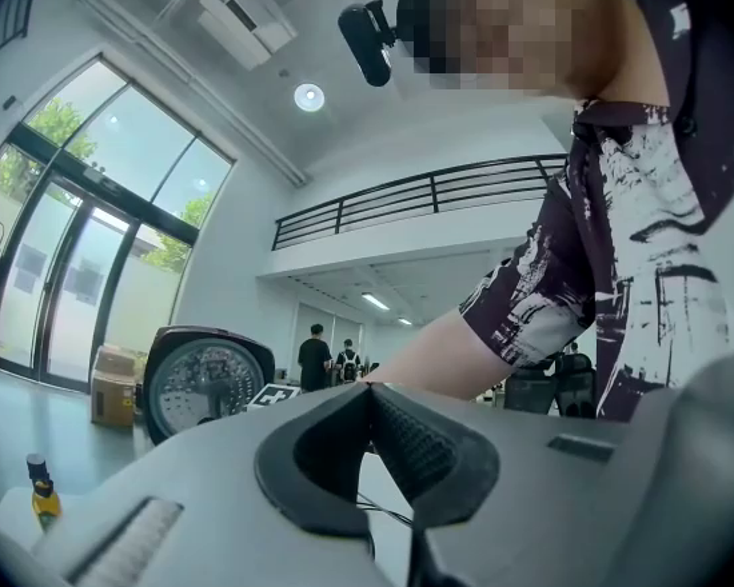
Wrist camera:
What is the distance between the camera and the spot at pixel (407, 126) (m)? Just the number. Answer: 3.146
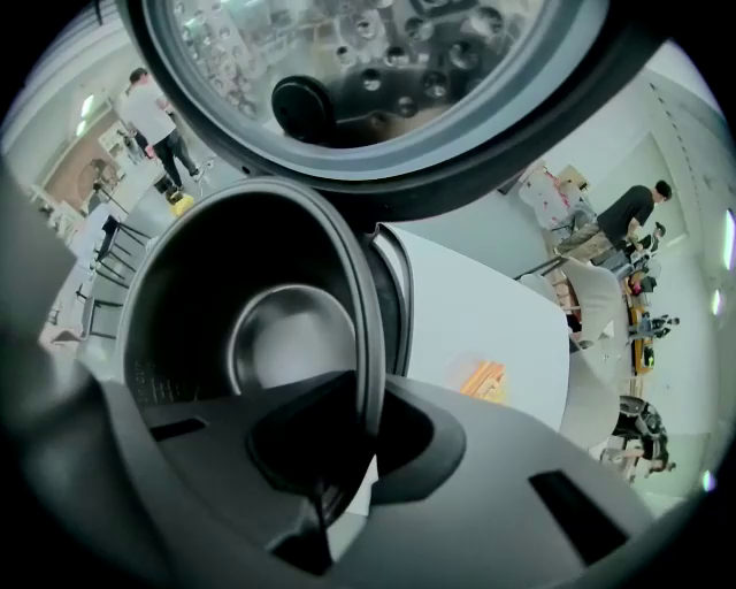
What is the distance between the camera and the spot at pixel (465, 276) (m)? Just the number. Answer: 0.354
